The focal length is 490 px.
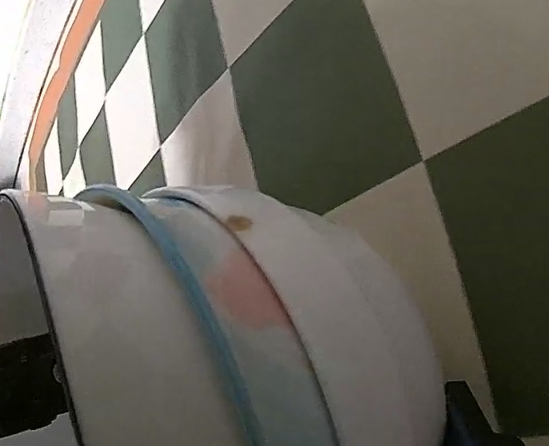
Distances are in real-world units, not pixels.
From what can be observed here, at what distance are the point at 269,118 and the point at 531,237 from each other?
110 millimetres

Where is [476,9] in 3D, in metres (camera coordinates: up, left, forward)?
(0.058, -0.052, 0.114)

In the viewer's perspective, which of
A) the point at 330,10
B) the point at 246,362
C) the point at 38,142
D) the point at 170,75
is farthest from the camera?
the point at 38,142

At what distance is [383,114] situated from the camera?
14.2 centimetres

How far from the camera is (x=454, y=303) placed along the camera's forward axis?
0.126 m

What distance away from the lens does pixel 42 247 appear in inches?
2.56

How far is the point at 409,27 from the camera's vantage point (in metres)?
0.132

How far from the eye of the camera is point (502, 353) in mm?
114

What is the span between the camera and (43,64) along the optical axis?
49.4 cm

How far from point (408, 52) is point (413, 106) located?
0.055ft

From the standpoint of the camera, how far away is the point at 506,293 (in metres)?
0.113

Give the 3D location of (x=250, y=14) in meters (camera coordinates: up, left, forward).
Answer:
(0.086, 0.011, 0.192)

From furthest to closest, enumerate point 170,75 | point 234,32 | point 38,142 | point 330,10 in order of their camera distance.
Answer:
point 38,142, point 170,75, point 234,32, point 330,10

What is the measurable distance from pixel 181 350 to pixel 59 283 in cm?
1.9

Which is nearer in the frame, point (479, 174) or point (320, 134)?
point (479, 174)

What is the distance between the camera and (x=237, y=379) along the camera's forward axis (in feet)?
0.213

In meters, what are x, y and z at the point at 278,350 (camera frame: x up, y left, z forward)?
(-0.018, 0.000, 0.070)

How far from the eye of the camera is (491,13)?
4.35 inches

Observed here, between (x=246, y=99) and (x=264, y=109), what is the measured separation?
1.4 cm

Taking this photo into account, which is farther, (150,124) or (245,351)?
(150,124)

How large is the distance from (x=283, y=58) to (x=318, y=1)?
2.6 cm

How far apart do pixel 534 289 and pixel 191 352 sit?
8.5 centimetres
